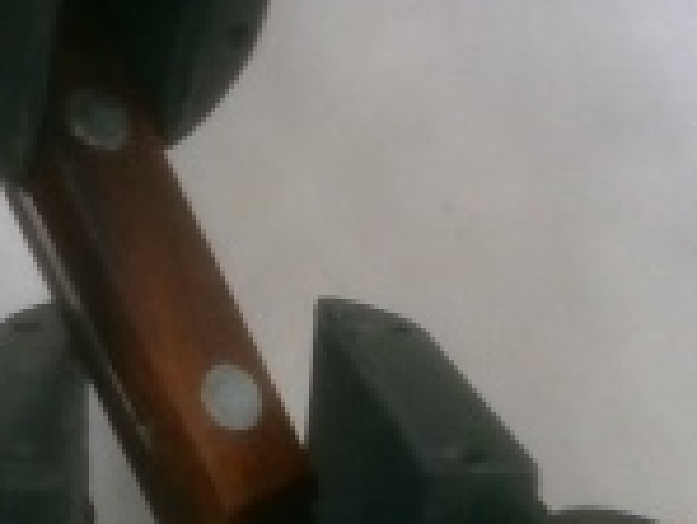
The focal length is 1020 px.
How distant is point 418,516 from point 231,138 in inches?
3.70

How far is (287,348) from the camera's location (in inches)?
5.61

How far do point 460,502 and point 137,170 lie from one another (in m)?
0.038

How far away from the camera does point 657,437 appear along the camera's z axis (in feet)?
0.546

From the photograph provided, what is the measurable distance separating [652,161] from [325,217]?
66 millimetres

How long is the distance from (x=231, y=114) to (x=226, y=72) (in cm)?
6.2

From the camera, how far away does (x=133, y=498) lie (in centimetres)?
12.3

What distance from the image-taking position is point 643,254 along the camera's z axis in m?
0.180

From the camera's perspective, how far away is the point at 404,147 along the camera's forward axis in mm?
167

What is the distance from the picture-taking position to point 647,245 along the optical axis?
7.17 inches

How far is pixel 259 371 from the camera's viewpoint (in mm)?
83

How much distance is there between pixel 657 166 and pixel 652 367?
1.50 inches

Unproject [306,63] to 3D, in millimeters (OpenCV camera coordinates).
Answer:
(-7, -31, 165)

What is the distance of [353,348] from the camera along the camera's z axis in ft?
0.275

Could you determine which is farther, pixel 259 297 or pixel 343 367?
pixel 259 297

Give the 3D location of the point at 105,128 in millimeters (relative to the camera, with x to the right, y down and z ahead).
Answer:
(-21, -12, 86)

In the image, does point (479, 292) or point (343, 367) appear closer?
point (343, 367)

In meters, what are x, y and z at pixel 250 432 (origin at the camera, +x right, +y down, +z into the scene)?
(-0.008, 0.013, 0.080)

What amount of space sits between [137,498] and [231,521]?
0.163 feet

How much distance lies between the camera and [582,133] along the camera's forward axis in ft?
0.610
